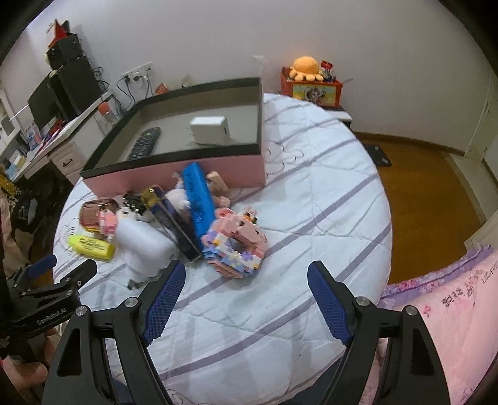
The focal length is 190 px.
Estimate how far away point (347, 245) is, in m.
0.166
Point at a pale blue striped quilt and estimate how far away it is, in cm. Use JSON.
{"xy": [311, 199], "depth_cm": 20.1}
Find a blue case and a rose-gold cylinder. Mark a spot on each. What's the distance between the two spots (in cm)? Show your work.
Blue case: pixel (199, 199), depth ≈ 18.0 cm
Rose-gold cylinder: pixel (93, 215), depth ≈ 18.3 cm
Difference in the image plane ≈ 14.4 cm
Depth difference = 18.3 − 18.0 = 0.3 cm
Distance = √(difference in the image plane² + depth difference²) = √(14.4² + 0.3²) = 14.4 cm
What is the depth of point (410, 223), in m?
0.883
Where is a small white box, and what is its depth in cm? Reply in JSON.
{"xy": [209, 130], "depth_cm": 24.8}
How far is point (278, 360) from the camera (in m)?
0.120
